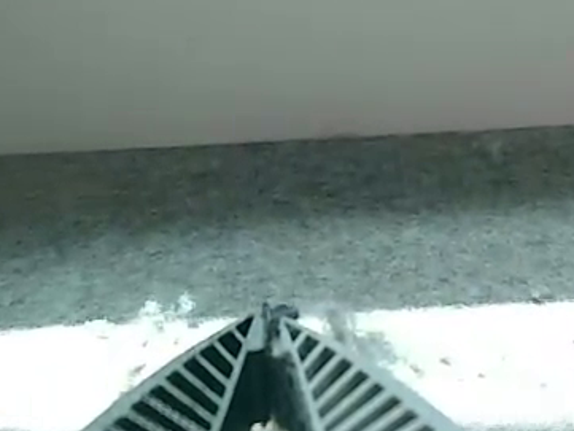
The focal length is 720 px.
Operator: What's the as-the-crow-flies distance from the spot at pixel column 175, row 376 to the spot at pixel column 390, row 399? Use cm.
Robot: 3.3 centimetres
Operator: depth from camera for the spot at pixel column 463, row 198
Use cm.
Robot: 40.8 centimetres
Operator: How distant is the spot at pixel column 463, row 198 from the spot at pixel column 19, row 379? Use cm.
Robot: 24.9 centimetres
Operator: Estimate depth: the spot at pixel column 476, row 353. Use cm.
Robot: 30.4 centimetres
